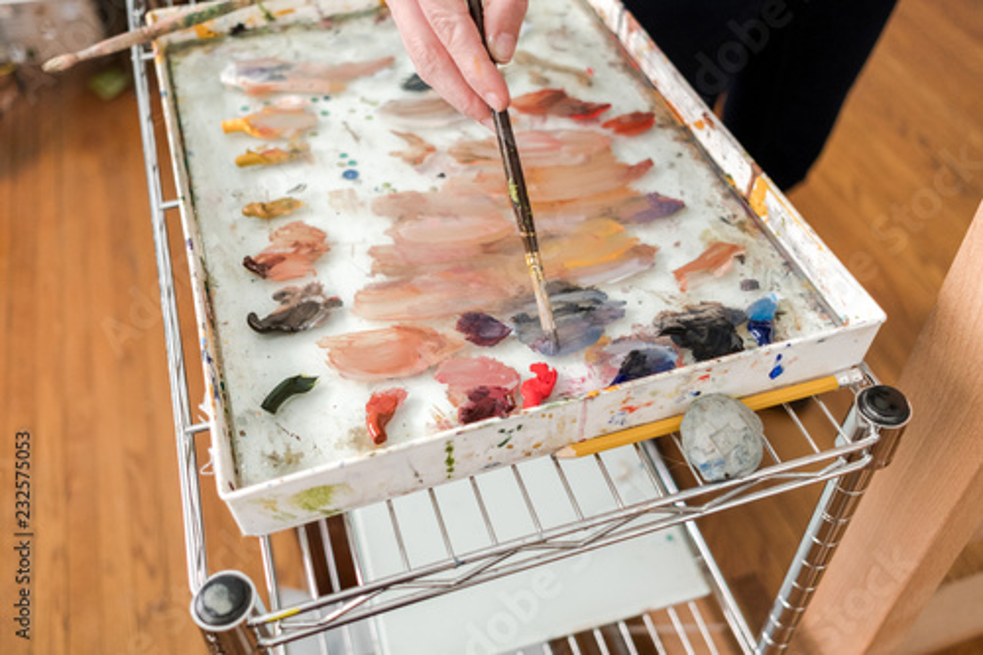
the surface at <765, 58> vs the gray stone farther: the surface at <765, 58>
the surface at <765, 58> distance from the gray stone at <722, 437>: 48.5 cm
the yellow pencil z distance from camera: 72.6 cm
